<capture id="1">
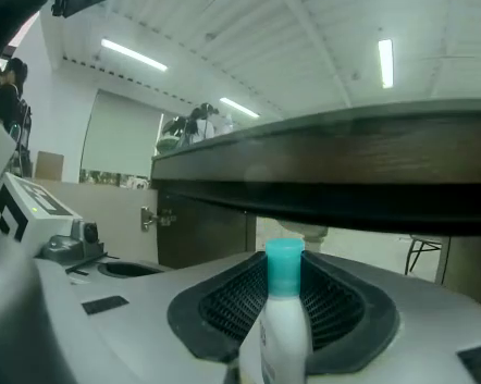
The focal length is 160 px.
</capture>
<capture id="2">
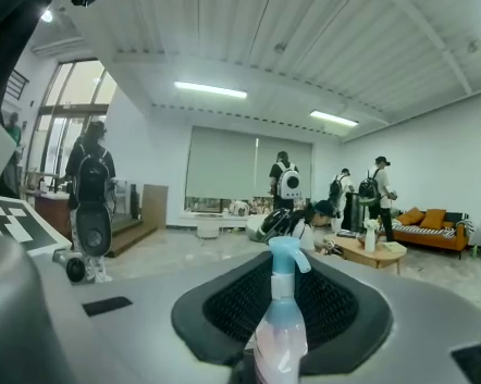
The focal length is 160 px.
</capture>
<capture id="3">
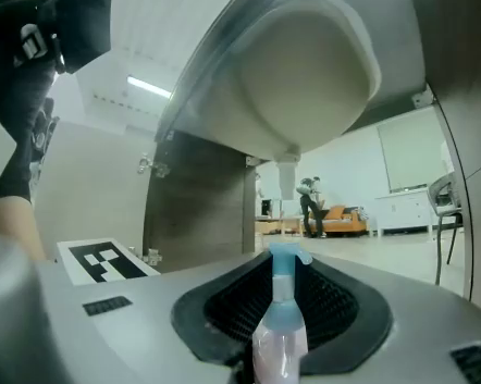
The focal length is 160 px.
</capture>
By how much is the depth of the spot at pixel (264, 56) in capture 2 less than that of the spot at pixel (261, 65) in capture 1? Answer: 0.61 meters
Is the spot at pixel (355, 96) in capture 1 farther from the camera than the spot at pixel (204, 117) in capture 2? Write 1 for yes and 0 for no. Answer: 0
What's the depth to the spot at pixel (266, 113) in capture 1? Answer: around 4.43 meters
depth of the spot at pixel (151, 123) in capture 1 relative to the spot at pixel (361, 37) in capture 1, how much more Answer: around 2.63 meters
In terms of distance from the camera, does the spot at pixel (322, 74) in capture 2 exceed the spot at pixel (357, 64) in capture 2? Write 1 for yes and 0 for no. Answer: 1
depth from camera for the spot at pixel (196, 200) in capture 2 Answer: around 4.17 meters
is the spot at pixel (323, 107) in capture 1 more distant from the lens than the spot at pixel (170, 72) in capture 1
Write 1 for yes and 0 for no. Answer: 1
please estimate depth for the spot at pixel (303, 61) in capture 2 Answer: around 1.79 meters
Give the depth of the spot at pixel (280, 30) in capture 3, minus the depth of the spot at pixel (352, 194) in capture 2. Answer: -3.26 meters
